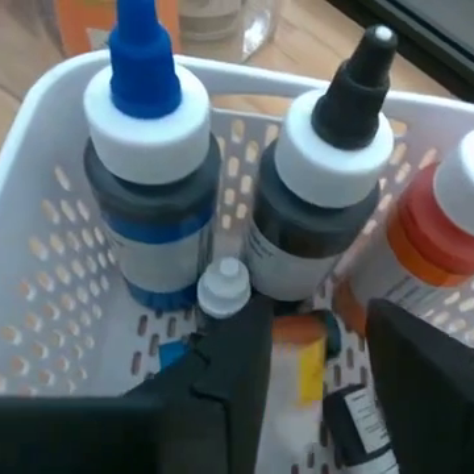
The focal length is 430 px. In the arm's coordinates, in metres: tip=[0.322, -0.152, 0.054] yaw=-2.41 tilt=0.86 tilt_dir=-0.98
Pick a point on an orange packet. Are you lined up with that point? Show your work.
Orange packet: at (304, 356)
Spot straight below the gripper: (287, 364)
Gap right in the image ≈ 0.005 m
Gap up in the image ≈ 0.003 m
Image right, in the arm's axes = (cos(yaw), sin(yaw)) = (cos(-2.41), sin(-2.41)) = (-0.744, -0.668)
Image up, in the arm's axes = (-sin(yaw), cos(yaw)) = (0.668, -0.744)
Move = gap right × image right + gap up × image up = 0.005 × (-0.744, -0.668) + 0.003 × (0.668, -0.744) = (-0.002, -0.006) m
Goal = tip + move = (0.322, -0.152) + (-0.002, -0.006) = (0.320, -0.158) m
Distance to move = √((-0.002)² + (-0.006)²) = 0.006 m
Lined up (within 0.02 m)? 0.006 < 0.02, so yes
